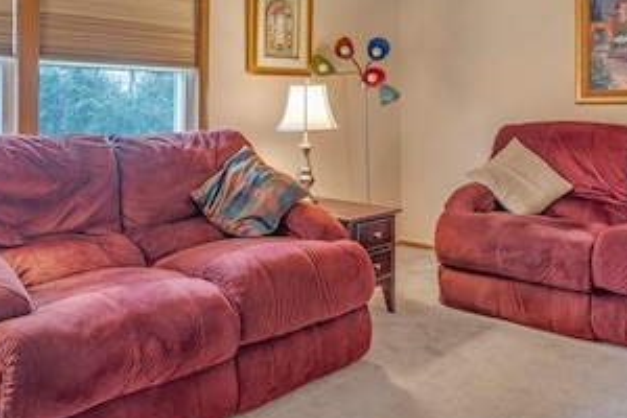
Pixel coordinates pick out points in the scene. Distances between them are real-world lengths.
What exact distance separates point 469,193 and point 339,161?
3.44 feet

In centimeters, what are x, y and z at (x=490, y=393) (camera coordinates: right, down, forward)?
(68, 70, 260)

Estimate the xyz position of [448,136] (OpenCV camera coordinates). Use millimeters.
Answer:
(997, -556, 4722)

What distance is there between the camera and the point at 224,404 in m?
2.23

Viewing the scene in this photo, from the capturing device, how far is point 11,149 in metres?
2.40

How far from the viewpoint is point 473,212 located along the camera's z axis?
11.9 ft

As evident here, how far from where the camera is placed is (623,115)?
13.1ft

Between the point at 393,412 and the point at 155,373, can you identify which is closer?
the point at 155,373

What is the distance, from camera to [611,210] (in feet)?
11.9

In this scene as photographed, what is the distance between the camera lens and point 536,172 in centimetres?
375

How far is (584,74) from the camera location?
4058mm

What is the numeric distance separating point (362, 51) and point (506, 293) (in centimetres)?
205

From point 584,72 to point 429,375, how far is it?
239 cm

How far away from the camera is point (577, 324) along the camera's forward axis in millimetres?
3221

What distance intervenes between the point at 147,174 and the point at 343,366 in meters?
1.18

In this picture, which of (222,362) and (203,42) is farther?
(203,42)

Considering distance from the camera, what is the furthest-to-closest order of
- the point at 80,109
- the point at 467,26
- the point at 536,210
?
the point at 467,26 → the point at 536,210 → the point at 80,109

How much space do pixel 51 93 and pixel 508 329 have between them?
2551 mm

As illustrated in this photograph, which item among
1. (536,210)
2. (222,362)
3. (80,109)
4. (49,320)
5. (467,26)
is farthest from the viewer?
(467,26)

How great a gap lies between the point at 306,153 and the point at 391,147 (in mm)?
1360

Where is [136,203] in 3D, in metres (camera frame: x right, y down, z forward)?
(-0.77, -0.03, 2.71)

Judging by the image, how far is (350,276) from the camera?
2619 millimetres

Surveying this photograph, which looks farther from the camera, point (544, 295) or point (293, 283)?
point (544, 295)
